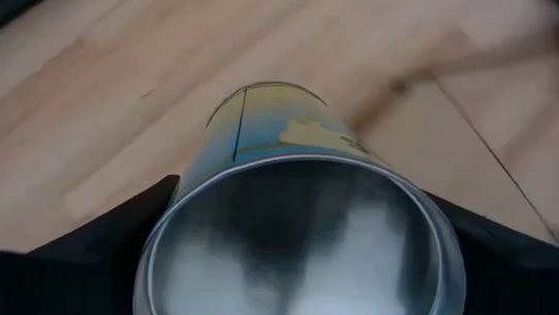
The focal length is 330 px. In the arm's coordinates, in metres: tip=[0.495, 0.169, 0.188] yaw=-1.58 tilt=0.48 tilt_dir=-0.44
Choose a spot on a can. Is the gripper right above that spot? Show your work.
Can: pixel (300, 236)
Where the gripper would land: (288, 196)
Gap right in the picture ≈ 0.001 m
Gap up in the picture ≈ -0.012 m
Picture right, in the arm's axes = (cos(yaw), sin(yaw)) = (cos(-1.58), sin(-1.58)) = (-0.009, -1.000)
Picture up, in the arm's axes = (-sin(yaw), cos(yaw)) = (1.000, -0.009)
Move = gap right × picture right + gap up × picture up = 0.001 × (-0.009, -1.000) + (-0.012) × (1.000, -0.009) = (-0.012, -0.001) m
New position = tip + move = (0.495, 0.169) + (-0.012, -0.001) = (0.483, 0.168) m
Length of the move = √((-0.012)² + (-0.001)²) = 0.012 m
Lined up (within 0.02 m)? 0.012 < 0.02, so yes
